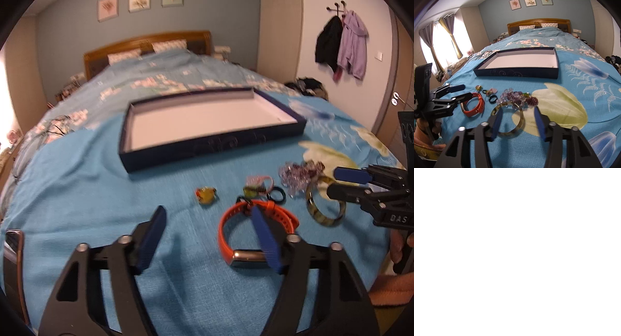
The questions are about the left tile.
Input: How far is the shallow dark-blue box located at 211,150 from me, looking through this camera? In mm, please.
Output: 203 millimetres
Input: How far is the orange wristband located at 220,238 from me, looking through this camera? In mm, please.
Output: 115 millimetres
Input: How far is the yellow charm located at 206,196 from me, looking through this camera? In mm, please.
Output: 150 millimetres
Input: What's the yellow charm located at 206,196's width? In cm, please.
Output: 2.0 centimetres
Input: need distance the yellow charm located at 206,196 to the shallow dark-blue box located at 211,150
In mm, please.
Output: 73 millimetres
